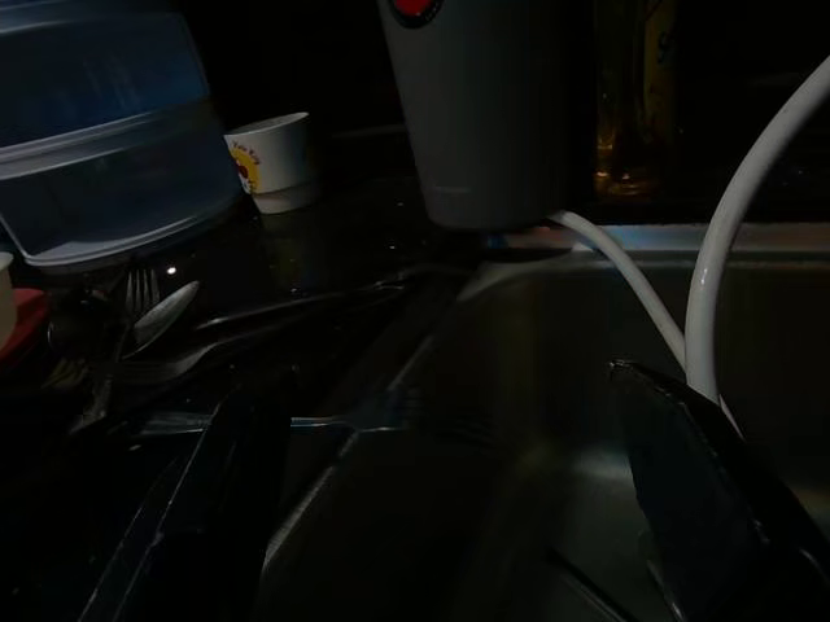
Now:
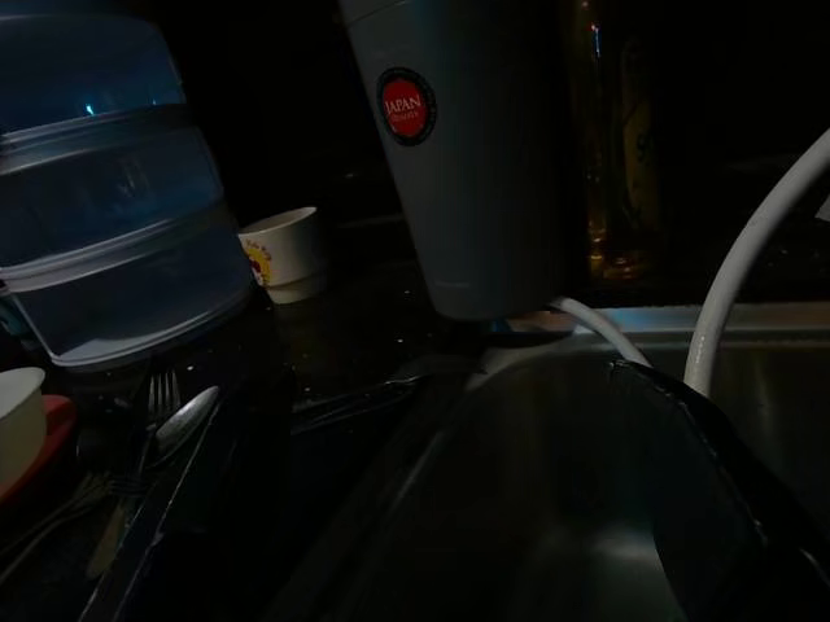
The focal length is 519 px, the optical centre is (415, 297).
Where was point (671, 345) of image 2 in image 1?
[672, 263]
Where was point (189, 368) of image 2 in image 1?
[170, 271]
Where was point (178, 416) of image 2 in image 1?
[156, 310]
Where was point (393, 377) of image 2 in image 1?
[384, 280]
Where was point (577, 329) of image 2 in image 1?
[577, 246]
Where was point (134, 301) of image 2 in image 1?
[112, 201]
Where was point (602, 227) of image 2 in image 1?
[610, 141]
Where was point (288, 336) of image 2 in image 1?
[275, 242]
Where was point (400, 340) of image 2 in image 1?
[392, 246]
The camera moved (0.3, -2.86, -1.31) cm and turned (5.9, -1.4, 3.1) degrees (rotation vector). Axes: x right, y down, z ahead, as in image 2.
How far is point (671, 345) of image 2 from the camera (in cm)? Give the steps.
Match in image 1: (672, 263)
Lens distortion: small
Corrected for the turn = (672, 263) rotated by (-5.9, 1.4, -3.1) degrees = (686, 302)
Disparity in y = 302 − 345 = -43 px
Pixels from centre = 302 − 297 = 5 px
Depth = (focal length × move down − pixels from centre × move ahead) / disparity = (519 × (-2.86) − 5 × (-1.31)) / (-43) = (-1484.34 − (-6.55)) / (-43) = -1477.79 / (-43) = 34.4 cm
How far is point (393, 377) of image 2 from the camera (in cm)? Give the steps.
Match in image 1: (384, 280)
Lens distortion: small
Corrected for the turn = (384, 280) rotated by (-5.9, 1.4, -3.1) degrees = (397, 335)
Disparity in y = 335 − 377 = -42 px
Pixels from centre = 335 − 297 = 38 px
Depth = (focal length × move down − pixels from centre × move ahead) / disparity = (519 × (-2.86) − 38 × (-1.31)) / (-42) = (-1484.34 − (-49.78)) / (-42) = -1434.56 / (-42) = 34.2 cm
